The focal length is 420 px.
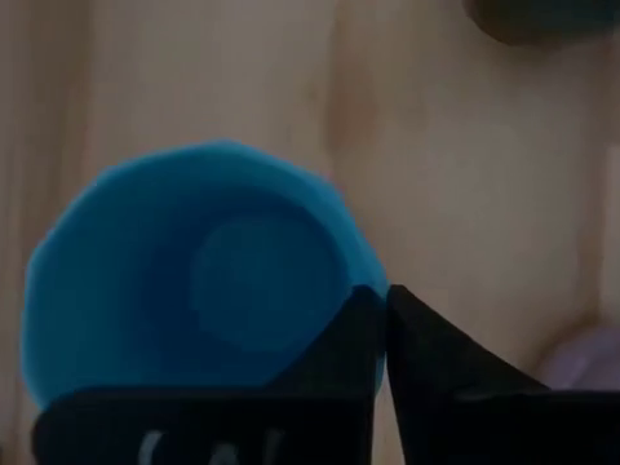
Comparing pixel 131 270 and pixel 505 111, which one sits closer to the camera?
pixel 131 270

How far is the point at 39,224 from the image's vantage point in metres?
0.198

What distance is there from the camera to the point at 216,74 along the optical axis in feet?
0.645

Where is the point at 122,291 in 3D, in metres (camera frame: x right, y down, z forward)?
(-0.059, 0.019, 0.137)

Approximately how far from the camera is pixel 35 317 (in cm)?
11.1

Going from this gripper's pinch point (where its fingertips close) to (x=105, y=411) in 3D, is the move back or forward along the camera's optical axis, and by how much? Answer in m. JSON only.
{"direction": "back", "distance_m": 0.072}

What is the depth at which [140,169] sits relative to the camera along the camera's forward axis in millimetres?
116

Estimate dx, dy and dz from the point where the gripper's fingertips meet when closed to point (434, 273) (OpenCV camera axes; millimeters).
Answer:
(40, -1, 89)

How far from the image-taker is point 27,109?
0.197m

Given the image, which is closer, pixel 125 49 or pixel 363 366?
pixel 363 366

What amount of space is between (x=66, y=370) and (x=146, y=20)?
0.512ft

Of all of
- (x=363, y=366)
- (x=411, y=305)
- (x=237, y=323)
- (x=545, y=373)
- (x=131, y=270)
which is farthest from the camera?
(x=545, y=373)

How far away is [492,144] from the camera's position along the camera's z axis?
7.70 inches

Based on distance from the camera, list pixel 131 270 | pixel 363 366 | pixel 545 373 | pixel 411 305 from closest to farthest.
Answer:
pixel 363 366 < pixel 411 305 < pixel 131 270 < pixel 545 373

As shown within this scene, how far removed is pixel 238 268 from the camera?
0.162 meters

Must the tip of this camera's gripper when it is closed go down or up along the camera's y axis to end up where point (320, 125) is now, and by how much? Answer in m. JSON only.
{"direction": "up", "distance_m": 0.070}

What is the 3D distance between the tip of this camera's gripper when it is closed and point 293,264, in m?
0.059

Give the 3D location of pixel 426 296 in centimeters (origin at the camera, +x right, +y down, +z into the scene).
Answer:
(5.6, 3.1, 19.7)

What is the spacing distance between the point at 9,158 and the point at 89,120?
1.52 inches

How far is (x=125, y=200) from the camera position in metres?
0.123

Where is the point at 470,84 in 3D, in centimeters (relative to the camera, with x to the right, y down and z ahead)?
(7.8, -7.1, 19.5)

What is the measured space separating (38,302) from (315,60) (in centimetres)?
14.8

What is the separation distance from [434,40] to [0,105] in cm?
19.9

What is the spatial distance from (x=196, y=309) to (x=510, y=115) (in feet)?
0.551

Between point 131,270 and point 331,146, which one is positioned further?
point 331,146

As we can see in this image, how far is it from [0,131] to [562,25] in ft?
0.875

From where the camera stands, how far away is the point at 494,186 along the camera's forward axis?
0.642 feet
